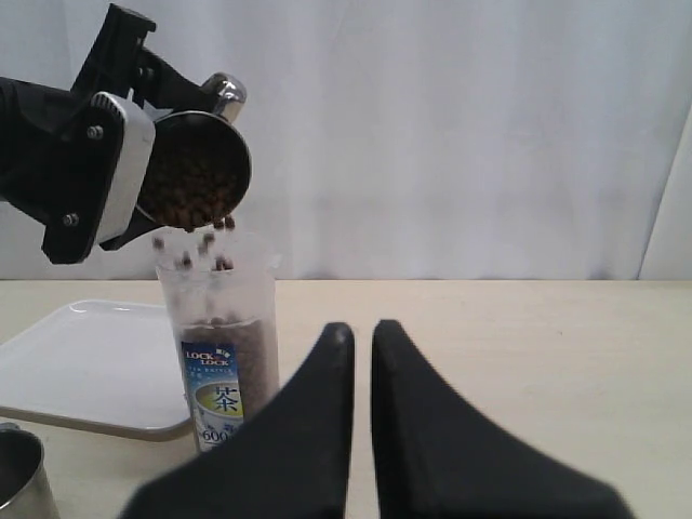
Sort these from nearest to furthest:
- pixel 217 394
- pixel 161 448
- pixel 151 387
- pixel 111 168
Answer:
pixel 111 168 < pixel 217 394 < pixel 161 448 < pixel 151 387

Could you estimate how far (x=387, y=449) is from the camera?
0.278 feet

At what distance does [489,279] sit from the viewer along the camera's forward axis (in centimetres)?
73.9

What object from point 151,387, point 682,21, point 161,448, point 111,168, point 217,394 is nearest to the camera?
point 111,168

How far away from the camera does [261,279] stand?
362 mm

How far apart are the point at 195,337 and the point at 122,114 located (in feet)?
0.61

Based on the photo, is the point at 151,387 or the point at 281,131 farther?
the point at 281,131

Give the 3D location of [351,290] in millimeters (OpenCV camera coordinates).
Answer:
(9, 71, 720)

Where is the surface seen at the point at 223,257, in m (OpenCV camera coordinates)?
(-0.087, 0.014, 0.381)

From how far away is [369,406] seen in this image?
1.595 feet

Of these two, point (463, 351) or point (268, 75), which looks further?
point (268, 75)

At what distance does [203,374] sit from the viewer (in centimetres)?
37.7

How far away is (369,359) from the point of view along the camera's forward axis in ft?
1.83

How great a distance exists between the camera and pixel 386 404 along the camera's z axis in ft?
0.28

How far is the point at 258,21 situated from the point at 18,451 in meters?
0.48

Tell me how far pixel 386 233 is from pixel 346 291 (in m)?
0.10

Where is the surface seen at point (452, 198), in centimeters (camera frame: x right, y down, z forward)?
(13.9, -5.1, 69.2)

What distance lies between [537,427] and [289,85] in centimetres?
45.5

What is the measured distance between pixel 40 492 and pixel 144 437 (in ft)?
0.47

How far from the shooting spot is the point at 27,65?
64.6 centimetres

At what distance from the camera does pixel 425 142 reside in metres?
0.66

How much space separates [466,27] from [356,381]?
15.99 inches

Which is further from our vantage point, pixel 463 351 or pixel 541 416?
pixel 463 351
